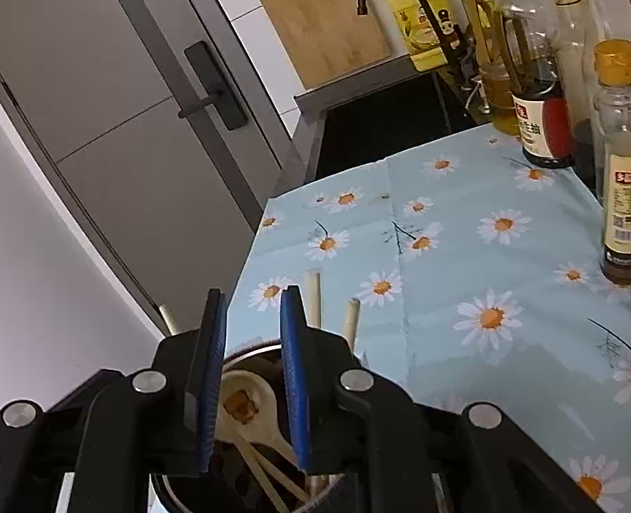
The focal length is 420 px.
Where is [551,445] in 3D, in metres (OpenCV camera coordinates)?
(0.170, 0.137, 0.243)

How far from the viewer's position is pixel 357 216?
0.587 meters

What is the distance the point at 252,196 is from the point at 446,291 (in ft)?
3.386

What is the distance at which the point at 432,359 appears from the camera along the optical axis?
1.164 ft

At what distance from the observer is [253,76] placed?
1097 mm

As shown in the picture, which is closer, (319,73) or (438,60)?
(438,60)

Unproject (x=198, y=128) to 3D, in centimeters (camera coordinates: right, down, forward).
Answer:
(-35.5, -39.0, 122.0)

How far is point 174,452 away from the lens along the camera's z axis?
0.220 ft

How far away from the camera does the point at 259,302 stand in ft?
1.718

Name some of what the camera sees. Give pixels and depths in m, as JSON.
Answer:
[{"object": "daisy tablecloth", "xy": [460, 263], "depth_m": 0.429}, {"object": "black faucet", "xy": [427, 11], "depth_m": 0.803}, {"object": "pale spoon", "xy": [247, 401], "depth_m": 0.219}]

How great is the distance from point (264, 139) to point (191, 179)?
0.980 ft

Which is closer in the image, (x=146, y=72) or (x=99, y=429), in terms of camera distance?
(x=99, y=429)

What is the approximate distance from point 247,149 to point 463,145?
0.793 meters

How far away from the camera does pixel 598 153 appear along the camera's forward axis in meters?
0.348

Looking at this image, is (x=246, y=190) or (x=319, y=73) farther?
(x=246, y=190)

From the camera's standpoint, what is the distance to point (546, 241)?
15.39 inches

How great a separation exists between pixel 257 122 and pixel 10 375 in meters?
1.176

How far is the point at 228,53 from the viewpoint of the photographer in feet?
3.475
